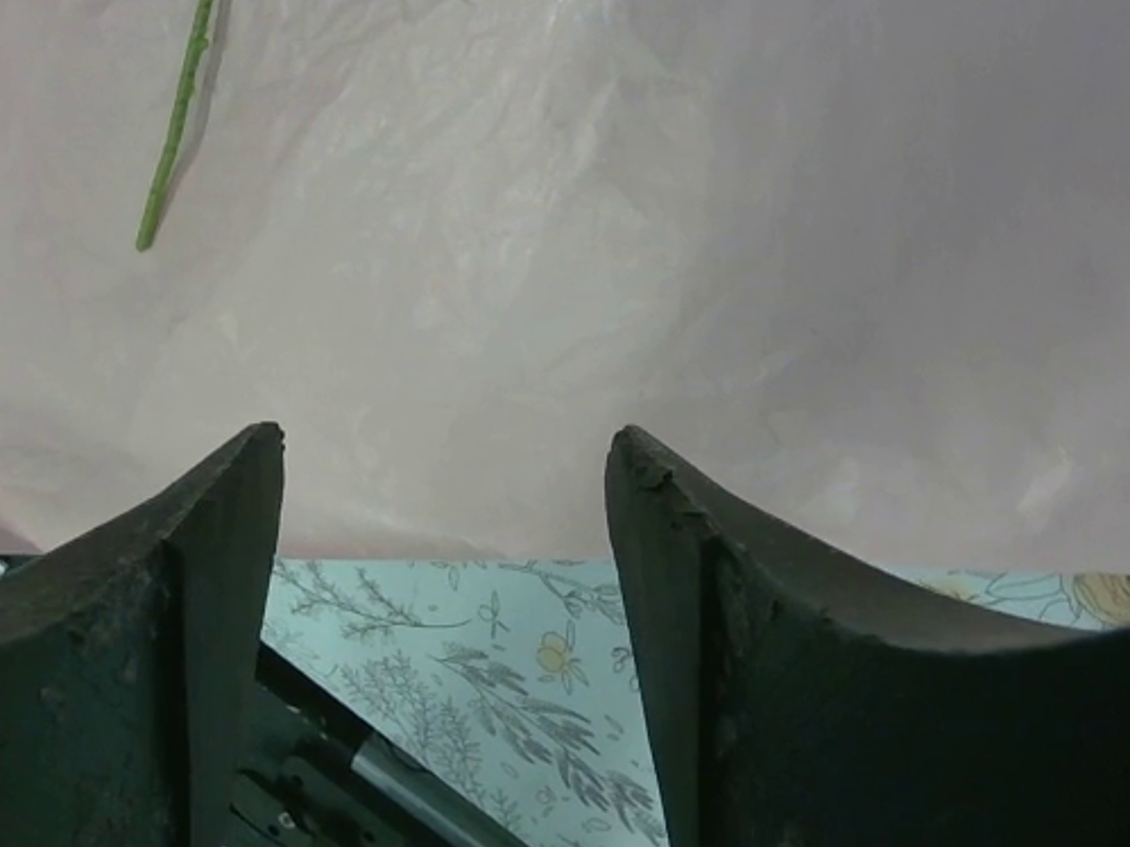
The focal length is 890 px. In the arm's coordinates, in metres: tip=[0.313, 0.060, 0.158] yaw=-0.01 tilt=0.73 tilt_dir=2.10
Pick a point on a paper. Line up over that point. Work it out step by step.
Paper: pixel (741, 125)
Going straight down, the gripper lands at: (636, 281)
Error right in the image ≈ 0.029 m
Error up in the image ≈ 0.048 m
Image right, in the arm's axes = (cos(yaw), sin(yaw)) = (cos(-0.01), sin(-0.01)) = (1.000, -0.010)
Image up, in the arm's axes = (-sin(yaw), cos(yaw)) = (0.010, 1.000)
Move = error right × image right + error up × image up = 0.029 × (1.000, -0.010) + 0.048 × (0.010, 1.000) = (0.029, 0.048) m
Goal = tip + move = (0.313, 0.060) + (0.029, 0.048) = (0.342, 0.108) m
Distance to move = √(0.029² + 0.048²) = 0.056 m
Lined up already (within 0.02 m)? 0.056 ≥ 0.02, so no
